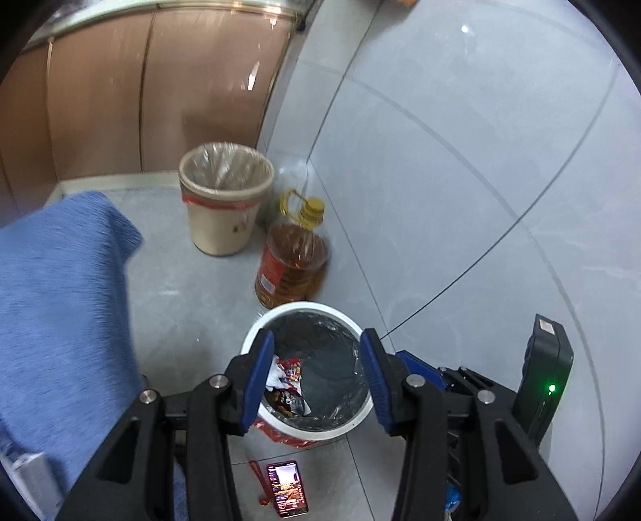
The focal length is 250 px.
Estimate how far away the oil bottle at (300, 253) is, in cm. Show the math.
Actual size ≈ 15.4 cm
Edges: (265, 244), (327, 261)
Size in pixels = √((327 − 265)² + (261 − 244)²) = 64 px
Depth = focal length × actual size / size in pixels = 250 × 15.4 / 64 = 60.2 cm
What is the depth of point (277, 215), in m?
0.806
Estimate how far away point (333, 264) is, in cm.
61.4
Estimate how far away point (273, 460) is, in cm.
45.9
